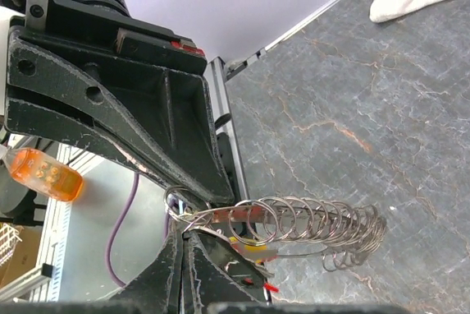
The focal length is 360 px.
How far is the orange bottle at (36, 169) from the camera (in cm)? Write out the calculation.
Physical span ≈ 8.5 cm
Edges: (28, 186), (46, 153)
Apparent span = √((46 - 28)² + (186 - 153)²) = 38 px
Distance from the camera = focal length × physical span / apparent span = 360 × 8.5 / 38 = 80.5 cm
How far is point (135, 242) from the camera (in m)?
0.641
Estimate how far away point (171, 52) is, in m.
0.189
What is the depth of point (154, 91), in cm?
19.6
